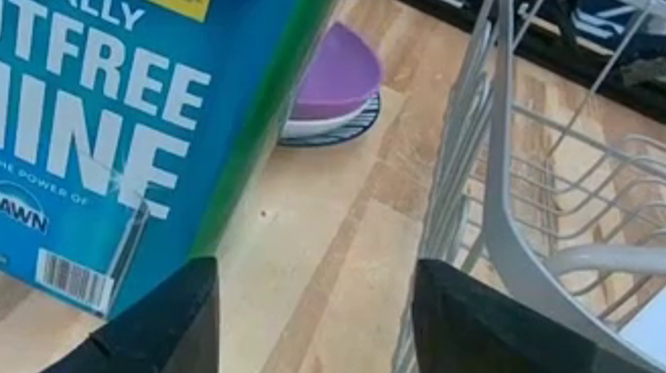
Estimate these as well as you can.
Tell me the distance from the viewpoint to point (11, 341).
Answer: Approx. 24 cm
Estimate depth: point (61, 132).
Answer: Approx. 21 cm
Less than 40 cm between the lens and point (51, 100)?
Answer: Yes
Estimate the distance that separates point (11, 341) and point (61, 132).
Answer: Approx. 9 cm
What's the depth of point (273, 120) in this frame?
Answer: Approx. 22 cm
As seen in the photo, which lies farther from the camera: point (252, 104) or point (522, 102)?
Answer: Point (522, 102)
